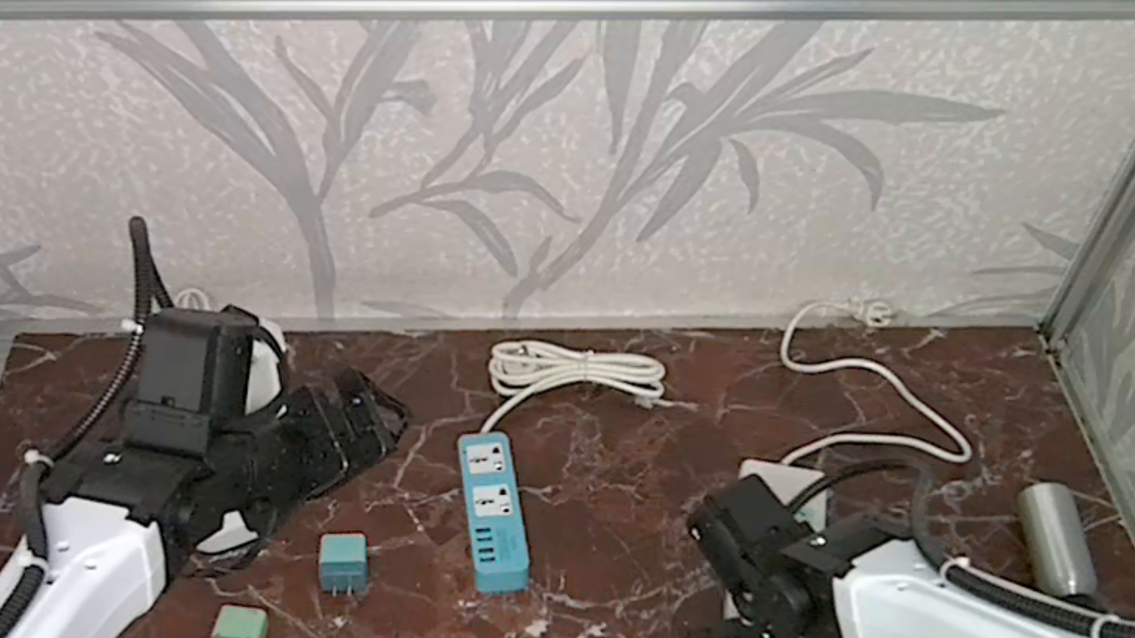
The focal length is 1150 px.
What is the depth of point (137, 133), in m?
1.104
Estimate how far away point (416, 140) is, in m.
1.112
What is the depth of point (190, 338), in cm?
65.1
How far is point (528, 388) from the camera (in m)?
1.173
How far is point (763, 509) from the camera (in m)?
0.776
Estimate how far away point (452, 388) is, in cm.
119.9
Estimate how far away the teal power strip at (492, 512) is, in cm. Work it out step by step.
Actual size ~ 16.7 cm
Endpoints: (480, 429), (504, 596)
Apparent size = sqrt((504 - 480)**2 + (596 - 429)**2) = 169 px
Distance = focal length * actual size / apparent size = 1150 * 16.7 / 169 = 113.6 cm
